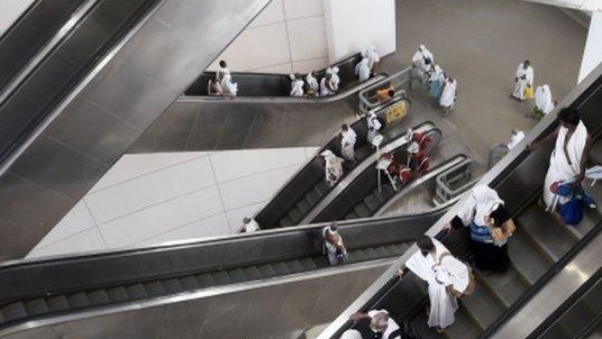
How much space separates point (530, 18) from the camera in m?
18.6

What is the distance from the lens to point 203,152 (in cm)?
1498

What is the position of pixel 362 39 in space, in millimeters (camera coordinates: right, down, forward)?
(1342, -2838, 16080)

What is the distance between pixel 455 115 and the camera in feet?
51.9

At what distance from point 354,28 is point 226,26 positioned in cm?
762

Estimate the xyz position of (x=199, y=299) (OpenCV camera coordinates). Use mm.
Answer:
(-1216, 1559, 9123)

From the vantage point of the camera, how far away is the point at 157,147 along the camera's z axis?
43.2 feet

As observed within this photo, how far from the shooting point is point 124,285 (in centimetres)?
950

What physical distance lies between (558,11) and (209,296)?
1363 cm

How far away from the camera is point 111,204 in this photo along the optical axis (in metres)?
14.9

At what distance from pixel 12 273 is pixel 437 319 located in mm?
4903

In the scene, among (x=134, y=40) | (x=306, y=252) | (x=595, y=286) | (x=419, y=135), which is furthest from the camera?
(x=419, y=135)

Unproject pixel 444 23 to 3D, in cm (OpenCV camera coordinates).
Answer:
(366, -374, 1863)

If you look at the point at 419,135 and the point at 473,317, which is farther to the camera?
the point at 419,135

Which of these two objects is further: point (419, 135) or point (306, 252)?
point (419, 135)

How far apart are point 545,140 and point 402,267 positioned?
161 cm

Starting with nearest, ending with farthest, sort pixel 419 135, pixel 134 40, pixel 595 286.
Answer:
pixel 595 286 → pixel 134 40 → pixel 419 135

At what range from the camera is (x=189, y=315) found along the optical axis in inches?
362

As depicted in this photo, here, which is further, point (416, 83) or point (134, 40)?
point (416, 83)

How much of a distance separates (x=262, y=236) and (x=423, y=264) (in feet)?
15.1

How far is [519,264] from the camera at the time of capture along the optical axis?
6280 millimetres

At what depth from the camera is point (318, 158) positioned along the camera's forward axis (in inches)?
583

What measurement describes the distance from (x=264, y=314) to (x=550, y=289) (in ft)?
16.5
